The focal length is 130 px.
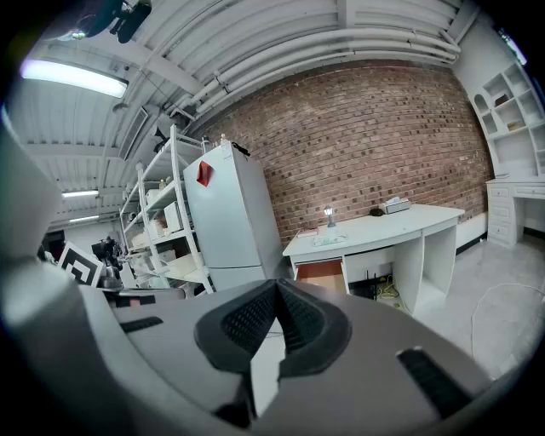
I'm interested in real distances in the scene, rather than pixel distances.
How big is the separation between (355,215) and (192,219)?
1.435m

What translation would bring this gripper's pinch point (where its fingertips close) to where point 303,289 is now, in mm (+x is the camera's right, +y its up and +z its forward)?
(28, 0, -20)

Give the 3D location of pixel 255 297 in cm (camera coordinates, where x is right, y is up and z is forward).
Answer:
(-1.3, -5.2, 7.6)

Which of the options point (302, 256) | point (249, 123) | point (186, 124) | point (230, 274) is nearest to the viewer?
point (302, 256)

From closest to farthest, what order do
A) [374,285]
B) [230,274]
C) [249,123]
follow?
[230,274], [374,285], [249,123]

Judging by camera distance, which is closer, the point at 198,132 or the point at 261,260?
the point at 261,260

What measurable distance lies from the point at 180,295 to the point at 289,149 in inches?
53.89

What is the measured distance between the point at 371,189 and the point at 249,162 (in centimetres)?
111.9

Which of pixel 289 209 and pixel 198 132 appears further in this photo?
pixel 198 132

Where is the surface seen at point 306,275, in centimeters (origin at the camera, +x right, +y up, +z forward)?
(21.3, -39.2, 80.9)

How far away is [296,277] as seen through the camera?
0.741 m

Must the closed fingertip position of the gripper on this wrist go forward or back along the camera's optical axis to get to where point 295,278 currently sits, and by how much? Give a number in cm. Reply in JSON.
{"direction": "forward", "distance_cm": 62.3}

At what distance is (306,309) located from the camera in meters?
0.067

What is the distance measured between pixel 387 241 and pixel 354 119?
46.34 inches

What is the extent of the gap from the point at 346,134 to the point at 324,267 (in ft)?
3.973

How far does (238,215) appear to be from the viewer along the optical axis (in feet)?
2.571

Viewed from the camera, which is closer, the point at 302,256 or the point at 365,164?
the point at 302,256

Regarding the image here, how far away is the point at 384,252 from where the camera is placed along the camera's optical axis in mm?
939

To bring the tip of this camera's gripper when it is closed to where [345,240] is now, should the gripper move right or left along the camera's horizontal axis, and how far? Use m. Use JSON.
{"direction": "right", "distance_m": 0.395}

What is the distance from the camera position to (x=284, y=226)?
133.5cm

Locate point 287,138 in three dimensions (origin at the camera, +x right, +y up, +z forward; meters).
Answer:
(0.125, 0.813, 1.205)

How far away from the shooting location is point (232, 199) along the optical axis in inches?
30.78

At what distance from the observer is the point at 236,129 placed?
4.496 ft

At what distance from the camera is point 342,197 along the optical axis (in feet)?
3.678

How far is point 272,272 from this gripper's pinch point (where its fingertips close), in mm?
891

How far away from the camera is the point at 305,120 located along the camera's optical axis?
44.14 inches

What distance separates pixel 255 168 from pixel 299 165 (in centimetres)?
44.4
